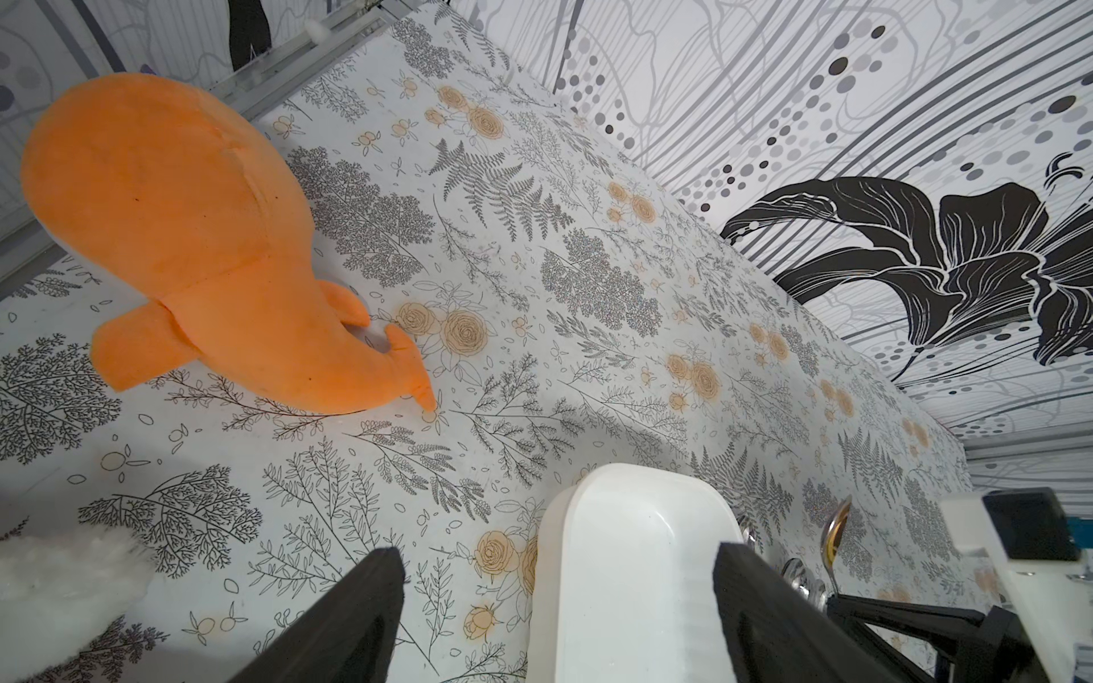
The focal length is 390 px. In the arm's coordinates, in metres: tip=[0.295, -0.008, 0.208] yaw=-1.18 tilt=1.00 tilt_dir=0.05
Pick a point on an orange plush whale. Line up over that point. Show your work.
Orange plush whale: at (157, 186)
Where the gripper would land: (414, 550)
Offset right in the image ≈ -0.153 m
Offset up in the image ≈ 0.145 m
Image right, in the arm's axes = (cos(yaw), sin(yaw)) = (cos(-1.18), sin(-1.18)) = (0.381, -0.925)
Image up, in the arm's axes = (-sin(yaw), cos(yaw)) = (0.925, 0.381)
Move = offset right × image right + offset up × image up = -0.153 × (0.381, -0.925) + 0.145 × (0.925, 0.381) = (0.076, 0.197) m
Target = tip + move = (0.295, -0.008) + (0.076, 0.197) = (0.371, 0.189) m
Length of the move = √(0.076² + 0.197²) = 0.211 m
Lined up already (within 0.02 m)? 0.211 ≥ 0.02, so no
